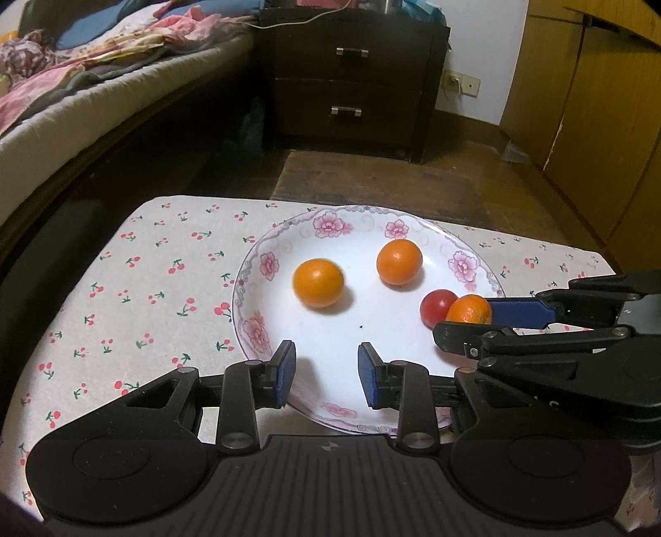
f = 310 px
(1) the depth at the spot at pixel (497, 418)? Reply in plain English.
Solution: The camera sees the spot at pixel (497, 418) at a depth of 6.3 cm.
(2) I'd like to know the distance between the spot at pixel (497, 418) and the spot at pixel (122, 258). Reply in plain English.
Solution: The straight-line distance between the spot at pixel (497, 418) and the spot at pixel (122, 258) is 29.3 cm.
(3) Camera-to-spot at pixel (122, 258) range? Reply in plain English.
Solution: The distance from the camera to the spot at pixel (122, 258) is 23.5 cm.
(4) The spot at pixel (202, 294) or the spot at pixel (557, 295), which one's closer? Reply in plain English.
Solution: Of the spot at pixel (557, 295) and the spot at pixel (202, 294), the shallower in depth is the spot at pixel (557, 295).
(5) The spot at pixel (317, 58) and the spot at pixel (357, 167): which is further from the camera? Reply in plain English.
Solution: Of the spot at pixel (317, 58) and the spot at pixel (357, 167), the more distant from the viewpoint is the spot at pixel (317, 58).
